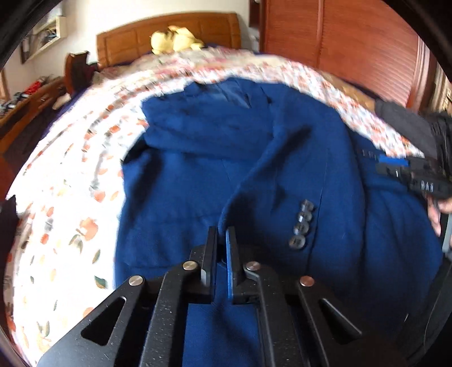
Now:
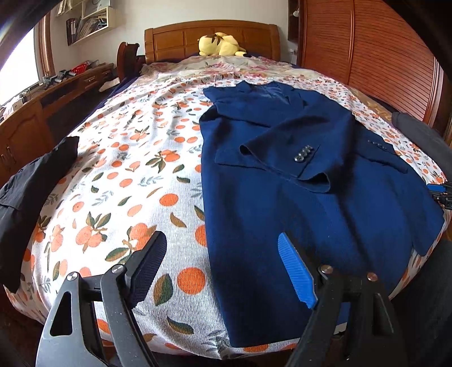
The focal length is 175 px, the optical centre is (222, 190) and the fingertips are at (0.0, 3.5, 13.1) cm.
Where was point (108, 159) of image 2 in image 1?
[38, 231]
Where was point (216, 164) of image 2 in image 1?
[125, 265]
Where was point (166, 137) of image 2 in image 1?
[87, 193]
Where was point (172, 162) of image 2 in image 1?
[89, 242]
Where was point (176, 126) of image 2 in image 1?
[98, 172]
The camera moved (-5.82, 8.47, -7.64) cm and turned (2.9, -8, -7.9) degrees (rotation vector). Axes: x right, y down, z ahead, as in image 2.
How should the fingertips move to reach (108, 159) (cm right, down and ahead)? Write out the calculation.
Match in image 1: (38, 231)
Lens distortion: too large to triangulate
Depth by eye ≈ 24.6 cm
Right of the camera ≈ -19.3 cm
Down from the camera ≈ -5.2 cm
Offset = (right, down, depth) - fingertips = (-19.3, -5.2, 24.6) - (0.0, 3.5, 13.1) = (-19.3, -8.7, 11.5) cm
Would the fingertips close on that exact spot? no
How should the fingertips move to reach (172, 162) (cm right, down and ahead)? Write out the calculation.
Match in image 1: (89, 242)
Lens distortion: too large to triangulate
Depth by eye ≈ 23.2 cm
Right of the camera ≈ -7.0 cm
Down from the camera ≈ -3.8 cm
Offset = (right, down, depth) - fingertips = (-7.0, -3.8, 23.2) - (0.0, 3.5, 13.1) = (-7.0, -7.3, 10.1) cm
Would the fingertips close on that exact spot? no
